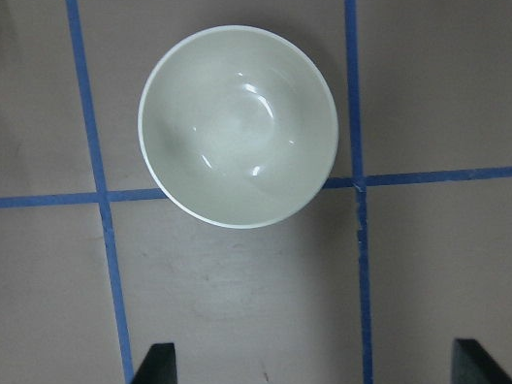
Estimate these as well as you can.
<question>Do we move right or left to line up with the bowl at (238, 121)?</question>
<answer>Left.</answer>
<question>How far from the camera would you say the bowl is?</question>
<answer>40.6 cm.</answer>
